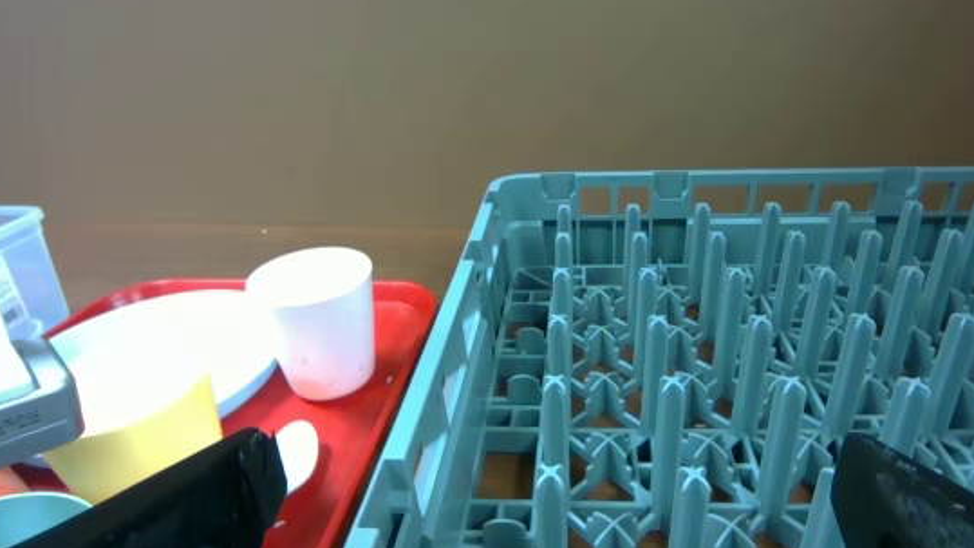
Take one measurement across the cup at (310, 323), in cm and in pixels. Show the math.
Actual size ≈ 9.8 cm
Edge pixels: (307, 250), (314, 400)
Apparent size = √((314 − 307)² + (400 − 250)²) = 150 px
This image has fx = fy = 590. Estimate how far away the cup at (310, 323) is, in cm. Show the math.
Distance = focal length × actual size ÷ apparent size = 590 × 9.8 ÷ 150 = 38.5 cm
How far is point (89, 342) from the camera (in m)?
0.424
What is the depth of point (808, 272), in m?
0.476
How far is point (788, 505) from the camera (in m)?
0.289
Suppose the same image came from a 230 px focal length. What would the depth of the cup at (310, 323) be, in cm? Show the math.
Distance = focal length × actual size ÷ apparent size = 230 × 9.8 ÷ 150 = 15.0 cm
